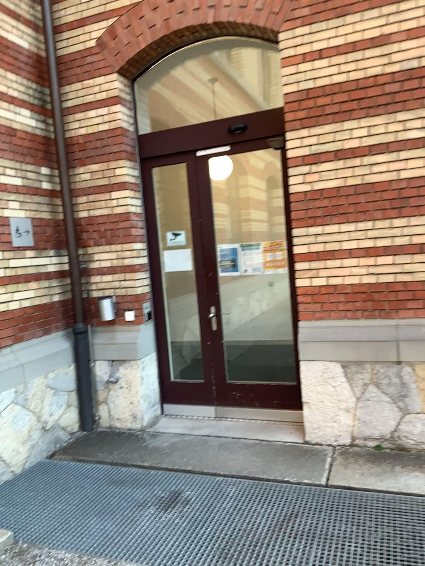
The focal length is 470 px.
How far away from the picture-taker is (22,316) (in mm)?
4051

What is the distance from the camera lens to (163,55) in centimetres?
432

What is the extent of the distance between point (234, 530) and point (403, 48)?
3.50 meters

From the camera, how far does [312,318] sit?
387 centimetres

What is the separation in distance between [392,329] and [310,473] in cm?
123

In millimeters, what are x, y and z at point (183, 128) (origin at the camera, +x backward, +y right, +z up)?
(-4527, -268, 1433)

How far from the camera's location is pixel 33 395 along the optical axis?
158 inches

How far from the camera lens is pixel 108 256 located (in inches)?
177

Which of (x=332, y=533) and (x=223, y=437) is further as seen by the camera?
(x=223, y=437)

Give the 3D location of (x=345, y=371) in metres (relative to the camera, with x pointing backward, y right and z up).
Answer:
(-3.73, 1.06, -0.75)

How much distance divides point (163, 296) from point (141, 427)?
128cm

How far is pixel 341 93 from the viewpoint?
3.64m

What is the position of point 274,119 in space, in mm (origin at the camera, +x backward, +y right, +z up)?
(-4098, 549, 1375)

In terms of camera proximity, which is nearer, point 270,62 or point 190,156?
point 190,156

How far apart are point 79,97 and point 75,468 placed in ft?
10.9

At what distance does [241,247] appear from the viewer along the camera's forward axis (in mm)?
4414

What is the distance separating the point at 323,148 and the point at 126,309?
7.59ft

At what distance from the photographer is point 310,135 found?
376 cm

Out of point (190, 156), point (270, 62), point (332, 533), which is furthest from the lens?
point (270, 62)

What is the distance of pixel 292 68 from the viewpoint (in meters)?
3.76

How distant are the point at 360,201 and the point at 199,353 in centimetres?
209

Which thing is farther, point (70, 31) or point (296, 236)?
point (70, 31)

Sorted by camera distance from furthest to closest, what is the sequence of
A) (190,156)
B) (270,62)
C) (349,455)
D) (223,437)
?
(270,62)
(190,156)
(223,437)
(349,455)
